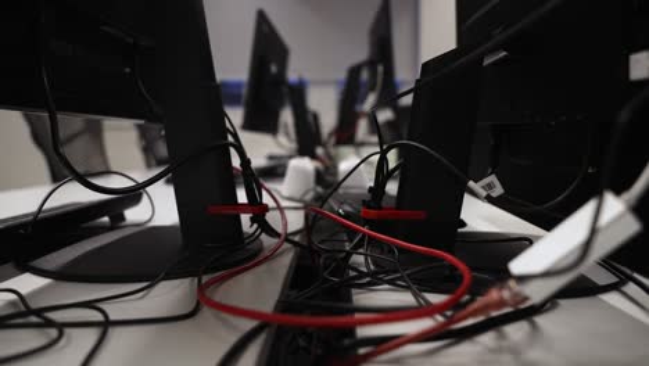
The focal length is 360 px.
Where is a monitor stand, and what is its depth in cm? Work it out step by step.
Pixel: (133, 254)
Endpoints: (17, 262), (261, 248)
Size in the image = √((261 - 17)² + (262 - 248)²) = 244 px
Physical size ≈ 26.1 cm
Depth = focal length · physical size / size in the image = 360 · 26.1 / 244 = 38.5 cm
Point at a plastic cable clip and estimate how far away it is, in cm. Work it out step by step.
Pixel: (393, 214)
Endpoints: (361, 214), (426, 215)
Size in the image = √((426 - 361)² + (215 - 214)²) = 65 px
Physical size ≈ 6.4 cm
Depth = focal length · physical size / size in the image = 360 · 6.4 / 65 = 35.4 cm
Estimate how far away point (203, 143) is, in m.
0.391
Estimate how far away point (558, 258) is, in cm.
19.9
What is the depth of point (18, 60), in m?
0.336
